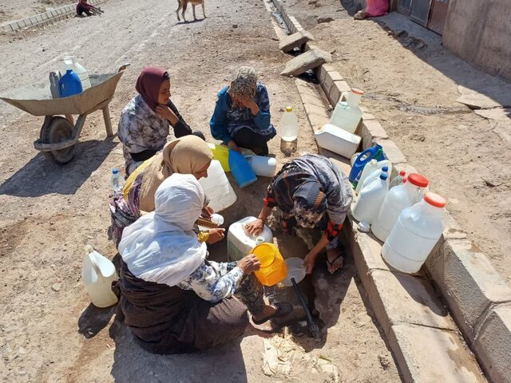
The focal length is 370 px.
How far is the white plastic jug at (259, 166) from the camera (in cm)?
372.1
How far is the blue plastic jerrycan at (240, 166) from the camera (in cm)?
364.1
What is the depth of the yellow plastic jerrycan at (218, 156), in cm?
368.1
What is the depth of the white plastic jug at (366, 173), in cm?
325.0
